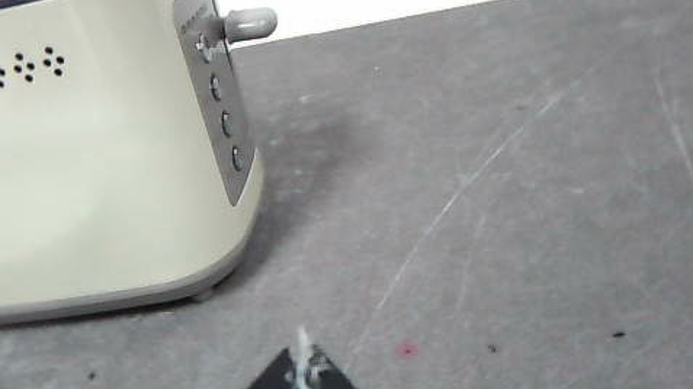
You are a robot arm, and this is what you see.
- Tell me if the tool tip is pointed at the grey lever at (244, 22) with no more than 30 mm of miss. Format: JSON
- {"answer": false}
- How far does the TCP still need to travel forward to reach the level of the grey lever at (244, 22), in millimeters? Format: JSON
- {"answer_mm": 261}
